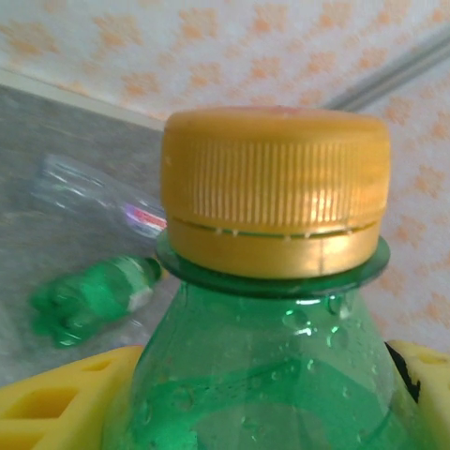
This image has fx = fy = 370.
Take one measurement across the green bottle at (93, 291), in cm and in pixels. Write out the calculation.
Actual size ≈ 5.2 cm
Edges: (83, 270), (109, 321)
Apparent size = √((109 − 83)² + (321 − 270)²) = 57 px
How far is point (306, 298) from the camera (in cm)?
6.5
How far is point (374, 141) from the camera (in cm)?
6.6
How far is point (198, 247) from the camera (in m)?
0.068
